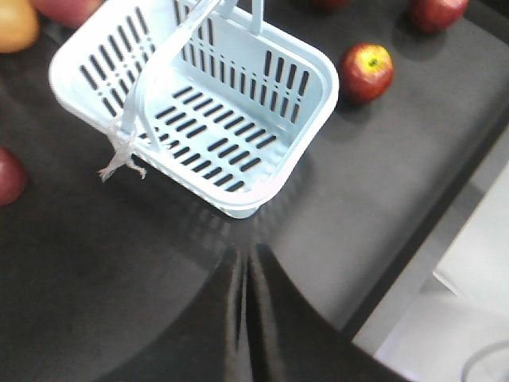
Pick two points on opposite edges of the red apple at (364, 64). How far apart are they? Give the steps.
Real size: about 7.3 cm
Edges: (360, 43), (371, 99)
Apparent size = sqrt((371 - 360)^2 + (99 - 43)^2) = 57 px
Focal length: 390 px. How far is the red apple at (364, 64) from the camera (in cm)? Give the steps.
Depth = focal length * real size / apparent size = 390 * 7.3 / 57 = 49.9 cm
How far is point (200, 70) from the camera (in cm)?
55.2
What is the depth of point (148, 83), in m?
0.30
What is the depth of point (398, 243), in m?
0.50
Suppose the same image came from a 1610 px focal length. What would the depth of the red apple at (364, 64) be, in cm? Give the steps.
Depth = focal length * real size / apparent size = 1610 * 7.3 / 57 = 206.2 cm
